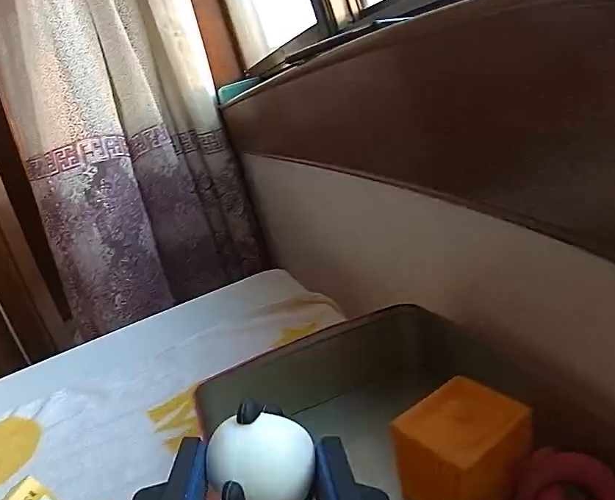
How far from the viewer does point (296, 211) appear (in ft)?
2.256

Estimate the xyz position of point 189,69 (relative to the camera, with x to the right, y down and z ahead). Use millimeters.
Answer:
(-235, -393, 886)

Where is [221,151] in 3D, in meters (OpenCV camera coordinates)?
(-0.180, -0.216, 0.950)

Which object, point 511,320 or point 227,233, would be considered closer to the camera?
point 511,320

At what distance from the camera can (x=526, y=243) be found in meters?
0.226

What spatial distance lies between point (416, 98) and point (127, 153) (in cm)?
73.0

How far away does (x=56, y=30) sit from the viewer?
0.714m

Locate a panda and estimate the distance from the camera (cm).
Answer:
(264,466), 9.7 cm

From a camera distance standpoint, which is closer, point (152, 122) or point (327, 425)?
point (327, 425)

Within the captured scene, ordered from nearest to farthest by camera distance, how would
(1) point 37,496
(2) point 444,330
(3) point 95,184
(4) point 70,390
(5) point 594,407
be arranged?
(5) point 594,407
(1) point 37,496
(2) point 444,330
(4) point 70,390
(3) point 95,184

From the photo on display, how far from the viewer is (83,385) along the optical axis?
45.9cm

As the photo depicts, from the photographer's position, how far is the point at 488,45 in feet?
0.604

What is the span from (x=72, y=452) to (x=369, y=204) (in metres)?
0.357

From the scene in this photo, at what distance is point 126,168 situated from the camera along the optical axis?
82.5cm

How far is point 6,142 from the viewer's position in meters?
2.191

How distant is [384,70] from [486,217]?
0.116 meters

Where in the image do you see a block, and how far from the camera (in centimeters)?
[463,459], 17.4 centimeters

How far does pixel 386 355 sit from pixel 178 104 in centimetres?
76.9

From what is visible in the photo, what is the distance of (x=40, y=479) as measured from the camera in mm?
302
